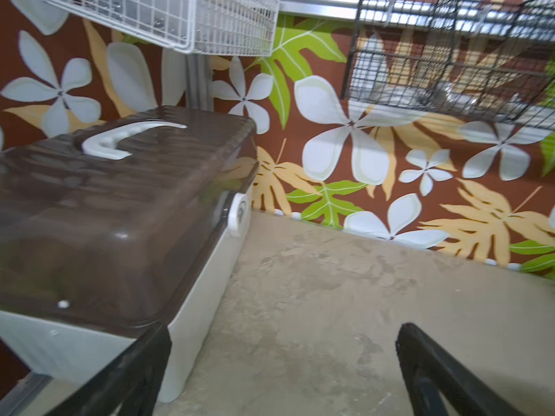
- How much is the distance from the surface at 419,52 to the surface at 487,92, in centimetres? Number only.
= 13
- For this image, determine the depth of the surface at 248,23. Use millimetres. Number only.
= 301
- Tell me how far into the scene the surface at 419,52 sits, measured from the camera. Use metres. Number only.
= 0.38
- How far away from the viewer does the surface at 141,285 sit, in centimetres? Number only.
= 16
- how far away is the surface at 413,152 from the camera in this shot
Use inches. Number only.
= 18
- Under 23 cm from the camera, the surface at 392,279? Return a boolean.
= False
